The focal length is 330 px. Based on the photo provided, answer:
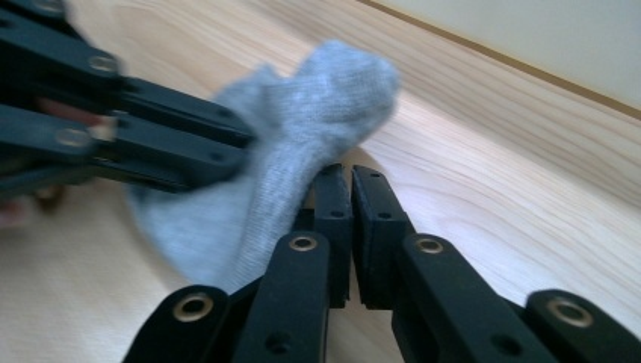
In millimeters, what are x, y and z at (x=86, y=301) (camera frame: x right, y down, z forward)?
(-80, 41, 111)

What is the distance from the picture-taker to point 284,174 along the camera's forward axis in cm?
8.5

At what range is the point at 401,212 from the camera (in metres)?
0.075

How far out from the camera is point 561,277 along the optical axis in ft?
0.333

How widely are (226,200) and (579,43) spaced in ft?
0.452

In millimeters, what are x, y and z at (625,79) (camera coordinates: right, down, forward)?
(112, -37, 120)

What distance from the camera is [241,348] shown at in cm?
4.6

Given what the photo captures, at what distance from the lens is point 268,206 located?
8.4 centimetres

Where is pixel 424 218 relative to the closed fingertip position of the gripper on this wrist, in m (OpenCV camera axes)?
(0.028, 0.007, 0.003)

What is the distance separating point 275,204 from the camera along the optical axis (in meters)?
0.084

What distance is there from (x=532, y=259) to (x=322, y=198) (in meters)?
0.075

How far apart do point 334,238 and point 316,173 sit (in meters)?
0.023

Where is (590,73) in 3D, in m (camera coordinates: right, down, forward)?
(0.105, -0.042, 0.126)

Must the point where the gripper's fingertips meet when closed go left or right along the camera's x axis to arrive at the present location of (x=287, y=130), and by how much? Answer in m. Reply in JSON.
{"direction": "left", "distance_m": 0.017}

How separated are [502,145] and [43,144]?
0.145 m

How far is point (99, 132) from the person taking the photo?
0.086 m

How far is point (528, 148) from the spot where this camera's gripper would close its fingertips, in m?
0.075

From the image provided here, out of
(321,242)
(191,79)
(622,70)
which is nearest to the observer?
(321,242)

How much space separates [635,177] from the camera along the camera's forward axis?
116 millimetres

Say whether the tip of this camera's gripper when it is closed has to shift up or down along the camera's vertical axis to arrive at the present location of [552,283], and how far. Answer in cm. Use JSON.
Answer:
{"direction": "down", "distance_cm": 2.5}

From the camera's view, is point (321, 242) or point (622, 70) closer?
point (321, 242)

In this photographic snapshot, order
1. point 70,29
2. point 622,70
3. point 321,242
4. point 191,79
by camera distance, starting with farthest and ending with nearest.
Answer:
point 191,79, point 622,70, point 70,29, point 321,242

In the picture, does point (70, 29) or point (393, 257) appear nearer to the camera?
point (393, 257)

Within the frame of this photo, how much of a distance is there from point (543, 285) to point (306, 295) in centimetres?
8.6

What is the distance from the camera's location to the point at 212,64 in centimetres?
16.6

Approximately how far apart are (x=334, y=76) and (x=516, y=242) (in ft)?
0.265

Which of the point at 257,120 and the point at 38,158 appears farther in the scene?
the point at 257,120
